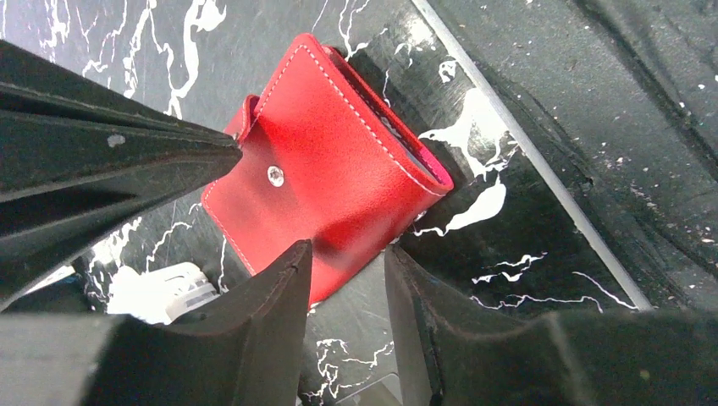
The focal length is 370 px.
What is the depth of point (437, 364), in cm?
6.1
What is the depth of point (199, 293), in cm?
22.5
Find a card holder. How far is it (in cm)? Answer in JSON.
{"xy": [337, 177], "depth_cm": 13.3}
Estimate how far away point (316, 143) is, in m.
0.134
